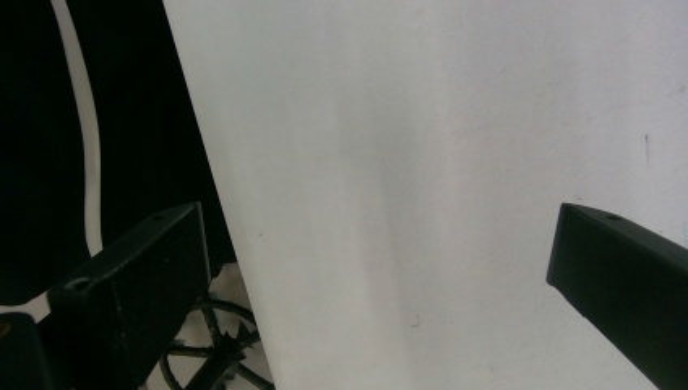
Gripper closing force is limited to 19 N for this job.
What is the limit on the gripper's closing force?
19 N
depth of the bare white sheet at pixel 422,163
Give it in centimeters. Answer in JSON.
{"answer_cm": 19.6}
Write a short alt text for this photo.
Two black gripper fingers reach over a plain pale surface, with a dark area and a white cable-like strip at the left.
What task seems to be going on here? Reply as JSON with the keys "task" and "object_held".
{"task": "unclear; the open gripper is over a mostly bare pale surface", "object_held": null}
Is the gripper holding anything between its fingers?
No, there is nothing gripped between the fingers.
